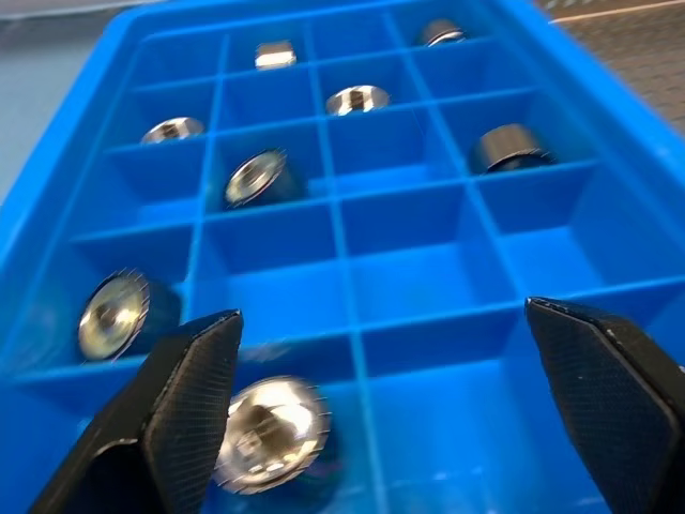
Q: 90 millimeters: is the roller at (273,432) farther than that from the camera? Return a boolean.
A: True
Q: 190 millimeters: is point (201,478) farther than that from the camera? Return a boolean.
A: False
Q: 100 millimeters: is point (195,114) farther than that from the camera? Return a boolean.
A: True
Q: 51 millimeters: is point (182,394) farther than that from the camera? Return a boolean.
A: True
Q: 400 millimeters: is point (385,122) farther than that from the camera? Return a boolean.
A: False
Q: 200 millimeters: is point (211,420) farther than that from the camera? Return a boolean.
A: False
